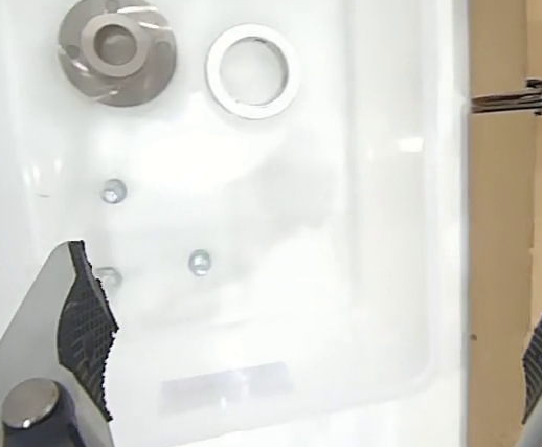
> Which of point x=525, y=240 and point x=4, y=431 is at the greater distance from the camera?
For point x=525, y=240 versus point x=4, y=431, the deeper object is point x=525, y=240.
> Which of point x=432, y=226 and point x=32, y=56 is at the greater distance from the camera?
For point x=432, y=226 versus point x=32, y=56, the deeper object is point x=432, y=226.
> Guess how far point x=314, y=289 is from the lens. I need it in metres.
By my estimate, point x=314, y=289 is 0.310 m from the camera.
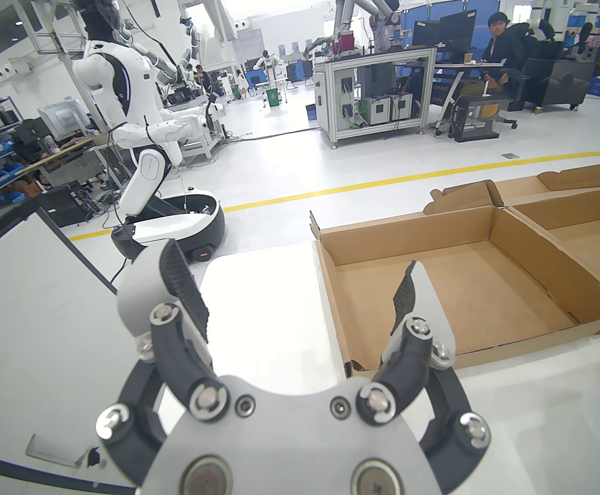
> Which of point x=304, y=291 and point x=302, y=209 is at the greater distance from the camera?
For point x=304, y=291 versus point x=302, y=209, the deeper object is point x=302, y=209.
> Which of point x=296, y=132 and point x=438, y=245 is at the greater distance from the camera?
For point x=296, y=132 versus point x=438, y=245, the deeper object is point x=296, y=132.
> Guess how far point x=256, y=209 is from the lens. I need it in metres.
By my estimate, point x=256, y=209 is 2.014 m from the camera.
